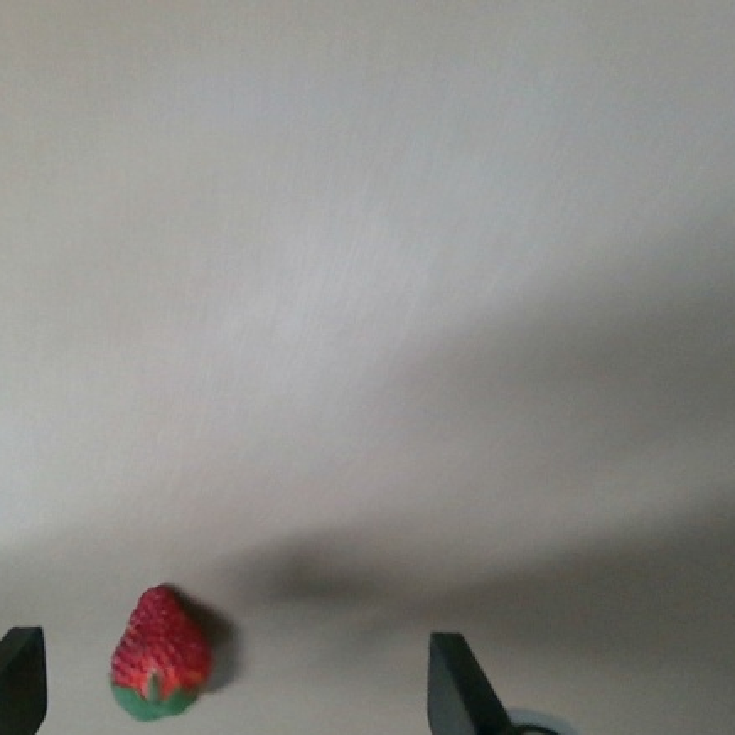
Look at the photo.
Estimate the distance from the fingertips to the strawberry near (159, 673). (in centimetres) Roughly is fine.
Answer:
6 centimetres, roughly.
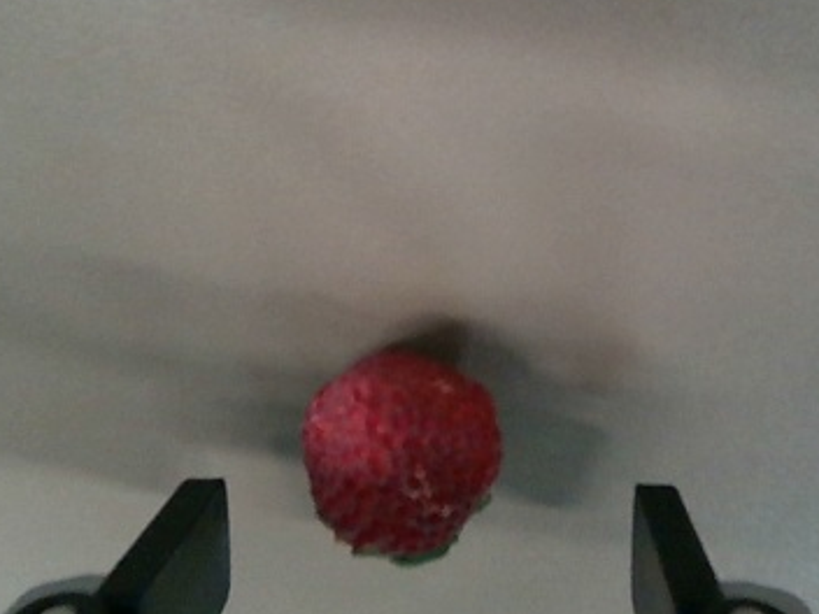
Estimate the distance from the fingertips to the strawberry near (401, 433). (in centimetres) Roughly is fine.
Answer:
4 centimetres, roughly.
